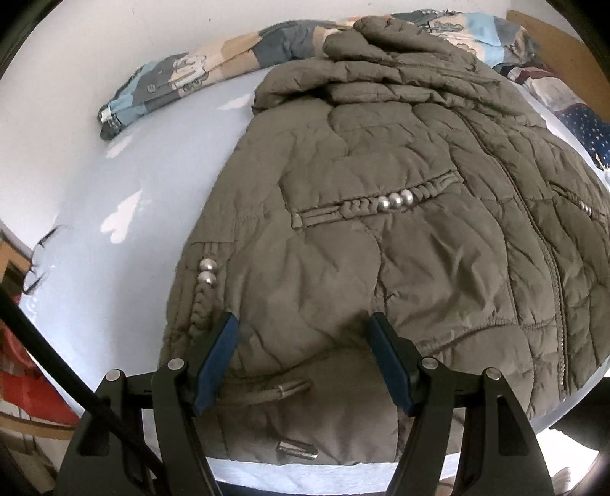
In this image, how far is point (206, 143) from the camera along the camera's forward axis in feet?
1.00

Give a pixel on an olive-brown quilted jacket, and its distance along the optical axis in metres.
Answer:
[381,237], 0.140 metres

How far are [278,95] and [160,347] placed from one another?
30.0 cm

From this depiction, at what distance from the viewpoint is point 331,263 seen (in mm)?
131

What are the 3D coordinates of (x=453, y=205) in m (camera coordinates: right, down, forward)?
(0.104, -0.034, 0.135)

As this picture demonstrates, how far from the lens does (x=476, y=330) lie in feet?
0.32

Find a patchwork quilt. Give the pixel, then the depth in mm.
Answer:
(198,72), 489 mm

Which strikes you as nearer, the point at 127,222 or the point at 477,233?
the point at 477,233

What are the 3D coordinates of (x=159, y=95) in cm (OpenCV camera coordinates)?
(-45.2, -50.1, 50.7)

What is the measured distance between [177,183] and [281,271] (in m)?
0.22

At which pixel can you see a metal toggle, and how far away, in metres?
[286,390], 0.099 metres

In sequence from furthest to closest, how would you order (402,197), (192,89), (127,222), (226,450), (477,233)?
(192,89) → (127,222) → (402,197) → (477,233) → (226,450)

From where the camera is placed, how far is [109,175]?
1.184ft

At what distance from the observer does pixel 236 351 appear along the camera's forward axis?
0.11m

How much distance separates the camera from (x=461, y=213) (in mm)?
130

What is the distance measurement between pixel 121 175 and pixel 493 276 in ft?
1.81

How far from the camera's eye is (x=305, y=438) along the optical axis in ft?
0.29

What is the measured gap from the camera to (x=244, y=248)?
141 millimetres

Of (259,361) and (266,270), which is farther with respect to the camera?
(266,270)

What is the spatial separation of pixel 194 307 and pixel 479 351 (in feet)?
0.52
